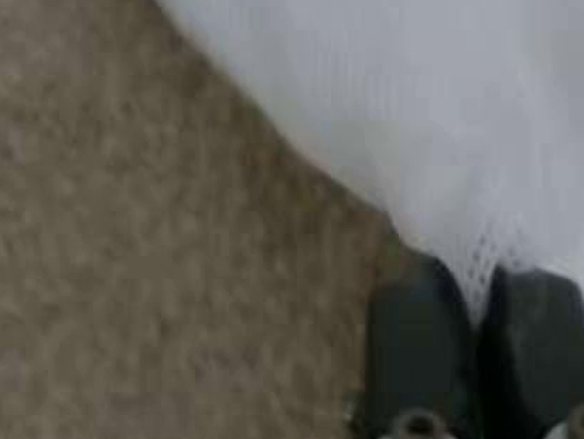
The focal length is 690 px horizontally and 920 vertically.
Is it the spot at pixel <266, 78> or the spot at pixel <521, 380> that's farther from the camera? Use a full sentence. Of the pair the spot at pixel <266, 78> and the spot at pixel <521, 380>, the one farther out is the spot at pixel <266, 78>.
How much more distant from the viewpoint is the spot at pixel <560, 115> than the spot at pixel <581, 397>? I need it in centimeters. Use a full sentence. From the camera, the spot at pixel <560, 115> is more distant than the spot at pixel <581, 397> by 2.3 cm.
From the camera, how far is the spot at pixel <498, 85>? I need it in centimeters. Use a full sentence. The camera's distance to the spot at pixel <498, 85> comes out to 11.6 cm.
